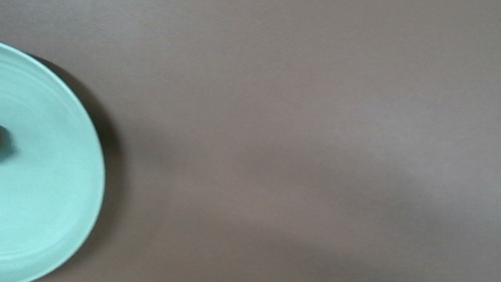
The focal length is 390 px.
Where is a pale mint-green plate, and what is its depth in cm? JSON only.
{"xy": [32, 201], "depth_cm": 31.9}
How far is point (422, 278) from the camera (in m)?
0.380
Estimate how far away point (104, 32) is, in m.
0.307
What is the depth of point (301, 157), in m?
0.343
